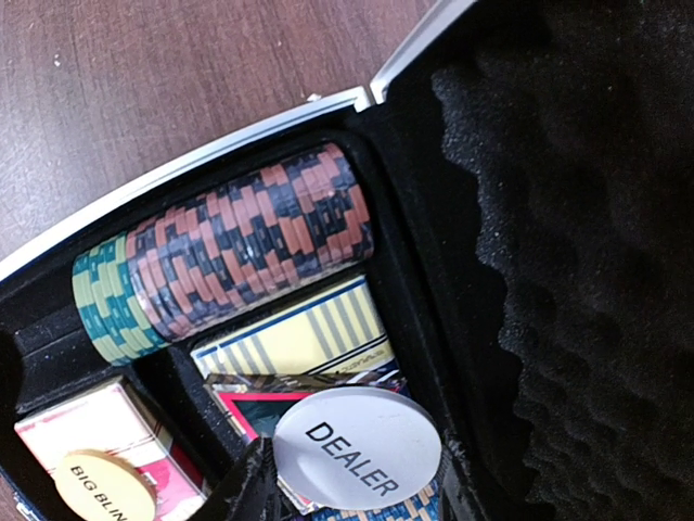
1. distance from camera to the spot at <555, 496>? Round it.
5 inches
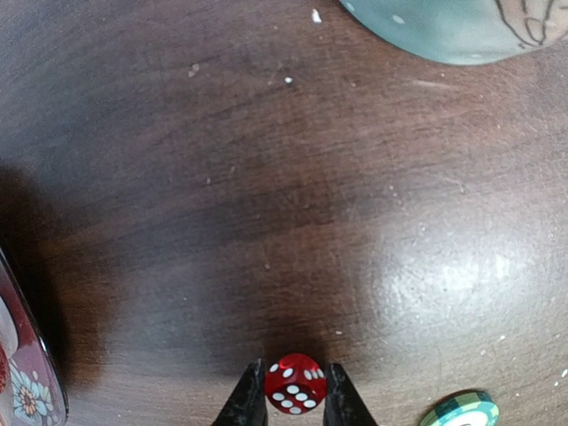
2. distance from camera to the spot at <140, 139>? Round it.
3 inches
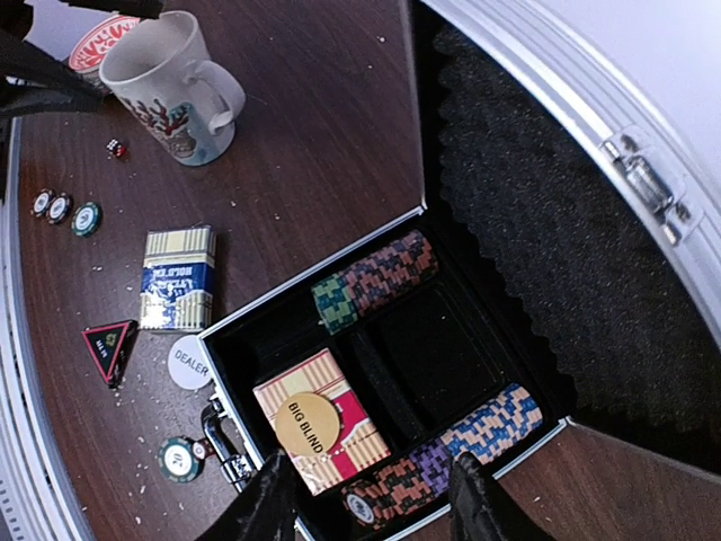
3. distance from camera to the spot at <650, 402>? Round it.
5 inches
